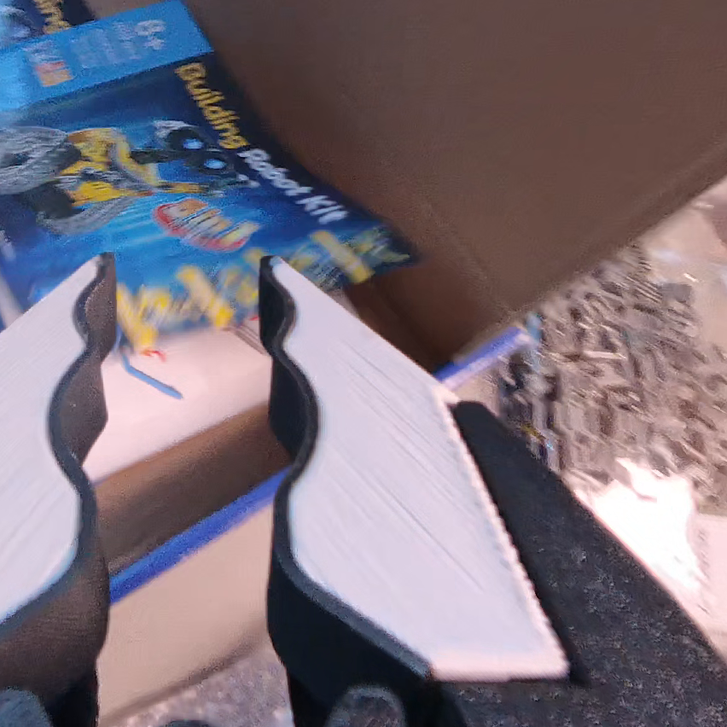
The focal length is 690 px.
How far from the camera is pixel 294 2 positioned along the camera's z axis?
24.4 centimetres

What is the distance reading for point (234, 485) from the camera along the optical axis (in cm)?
24.7

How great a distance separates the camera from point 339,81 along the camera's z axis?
0.813ft

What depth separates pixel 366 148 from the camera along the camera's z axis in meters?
0.25
